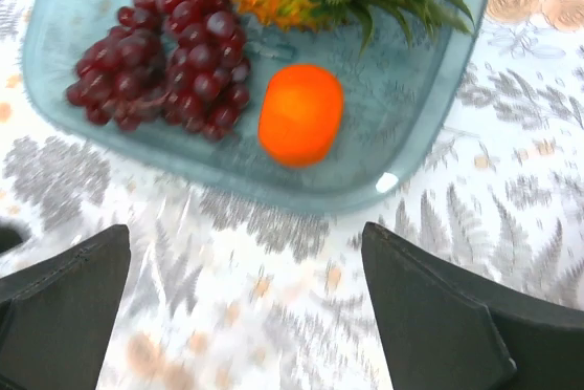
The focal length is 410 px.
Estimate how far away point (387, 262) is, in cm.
12.2
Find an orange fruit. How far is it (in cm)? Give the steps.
Pixel: (304, 105)
Edge pixels: (288, 166), (313, 65)
Span in the image = √((313 - 288)² + (166 - 65)²) = 104 px
Physical span ≈ 7.4 cm
Depth = focal length · physical span / span in the image = 410 · 7.4 / 104 = 29.2 cm
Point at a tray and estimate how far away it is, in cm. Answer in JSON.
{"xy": [399, 89], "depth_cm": 33.0}
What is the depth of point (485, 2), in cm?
24.1
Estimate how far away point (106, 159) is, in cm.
42.3
